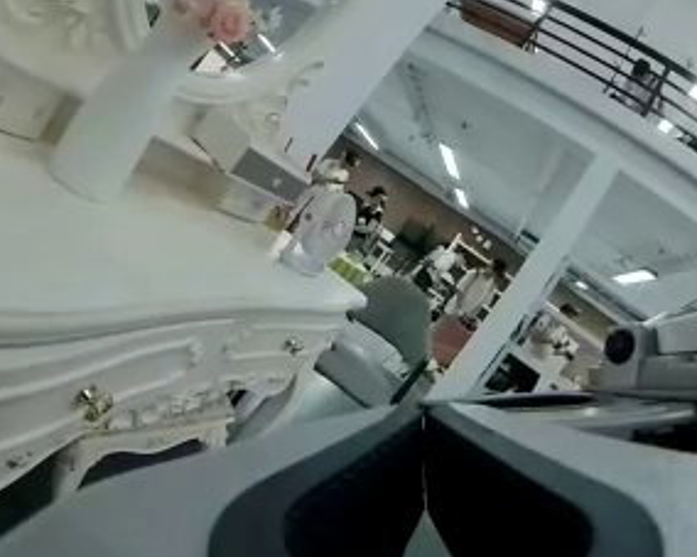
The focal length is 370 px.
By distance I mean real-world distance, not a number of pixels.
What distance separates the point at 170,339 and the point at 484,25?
3.890 metres

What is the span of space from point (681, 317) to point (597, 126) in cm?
315.3

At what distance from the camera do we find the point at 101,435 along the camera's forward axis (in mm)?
577

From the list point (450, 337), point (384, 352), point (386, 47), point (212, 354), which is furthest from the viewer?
point (450, 337)

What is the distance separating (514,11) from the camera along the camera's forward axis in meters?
2.906

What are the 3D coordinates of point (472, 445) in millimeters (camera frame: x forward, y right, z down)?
(83, 28, 41)

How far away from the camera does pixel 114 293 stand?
31.2 centimetres

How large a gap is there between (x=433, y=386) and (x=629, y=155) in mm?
2439

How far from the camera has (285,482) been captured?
70 mm

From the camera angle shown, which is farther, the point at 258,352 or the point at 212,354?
the point at 258,352

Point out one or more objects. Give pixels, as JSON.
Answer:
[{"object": "drawer", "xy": [40, 393]}]

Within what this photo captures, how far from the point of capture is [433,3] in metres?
1.006

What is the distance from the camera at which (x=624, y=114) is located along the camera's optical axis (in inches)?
88.65

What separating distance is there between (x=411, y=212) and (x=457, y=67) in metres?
2.352

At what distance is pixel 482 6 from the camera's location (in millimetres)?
2979

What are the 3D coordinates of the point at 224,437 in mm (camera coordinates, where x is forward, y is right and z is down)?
(881, -303, 385)

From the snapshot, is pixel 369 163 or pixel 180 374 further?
pixel 369 163

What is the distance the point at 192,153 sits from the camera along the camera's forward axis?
0.626 metres
